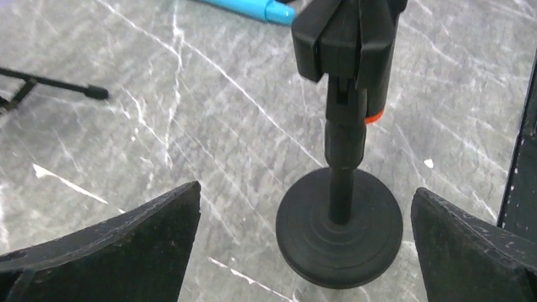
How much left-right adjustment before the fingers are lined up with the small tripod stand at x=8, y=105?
left: 0.329 m
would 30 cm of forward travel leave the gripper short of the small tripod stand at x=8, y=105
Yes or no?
no
